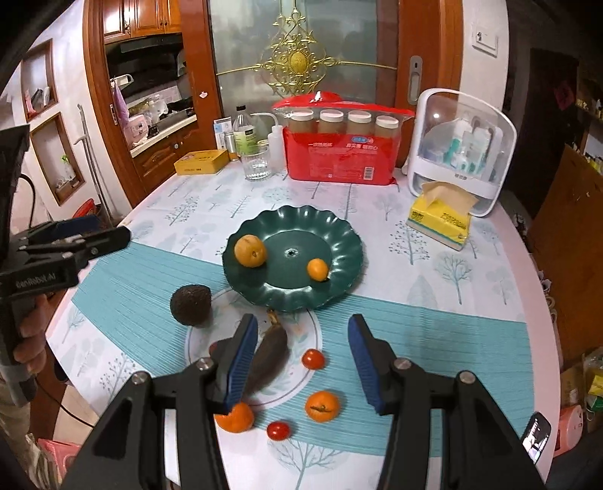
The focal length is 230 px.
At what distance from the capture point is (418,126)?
413 mm

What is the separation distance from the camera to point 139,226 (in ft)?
1.680

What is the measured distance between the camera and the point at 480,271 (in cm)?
36.3

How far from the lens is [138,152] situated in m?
1.086

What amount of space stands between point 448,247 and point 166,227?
64.9 cm

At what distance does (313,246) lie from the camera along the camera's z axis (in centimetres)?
41.7

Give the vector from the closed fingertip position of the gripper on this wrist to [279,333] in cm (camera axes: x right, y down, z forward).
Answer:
(-3.1, 6.0, 15.8)

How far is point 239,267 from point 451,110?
61.2 centimetres

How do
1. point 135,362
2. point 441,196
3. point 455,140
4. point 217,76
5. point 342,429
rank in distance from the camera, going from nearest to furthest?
1. point 342,429
2. point 135,362
3. point 441,196
4. point 455,140
5. point 217,76

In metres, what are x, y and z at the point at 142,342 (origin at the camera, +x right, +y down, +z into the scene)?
(-0.266, 0.139, 0.297)

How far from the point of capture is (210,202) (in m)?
0.555

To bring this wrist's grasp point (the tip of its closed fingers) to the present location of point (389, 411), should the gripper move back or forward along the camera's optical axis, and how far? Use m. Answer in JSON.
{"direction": "back", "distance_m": 0.065}

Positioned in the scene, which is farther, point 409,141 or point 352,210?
point 409,141

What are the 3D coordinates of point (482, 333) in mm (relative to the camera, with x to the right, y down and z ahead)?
(298, 122, 279)

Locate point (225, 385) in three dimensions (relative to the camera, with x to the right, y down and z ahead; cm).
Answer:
(-2.6, 4.3, 6.7)

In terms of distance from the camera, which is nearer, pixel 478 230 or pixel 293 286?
pixel 293 286

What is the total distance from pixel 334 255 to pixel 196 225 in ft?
1.061

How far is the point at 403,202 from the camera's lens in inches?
20.38

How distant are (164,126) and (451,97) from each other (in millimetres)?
1783

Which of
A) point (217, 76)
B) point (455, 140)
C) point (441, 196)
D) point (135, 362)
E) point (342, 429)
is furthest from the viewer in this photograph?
point (217, 76)

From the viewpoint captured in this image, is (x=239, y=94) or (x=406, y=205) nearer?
(x=406, y=205)

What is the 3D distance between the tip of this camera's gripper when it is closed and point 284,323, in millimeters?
205

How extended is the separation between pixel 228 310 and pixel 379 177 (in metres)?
0.481

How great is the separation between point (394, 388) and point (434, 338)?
28.3 centimetres

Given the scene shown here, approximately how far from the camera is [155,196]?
615 millimetres

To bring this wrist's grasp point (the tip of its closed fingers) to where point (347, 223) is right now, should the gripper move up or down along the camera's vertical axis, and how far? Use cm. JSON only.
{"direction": "up", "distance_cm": 10.4}

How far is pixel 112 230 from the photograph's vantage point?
12.7 cm
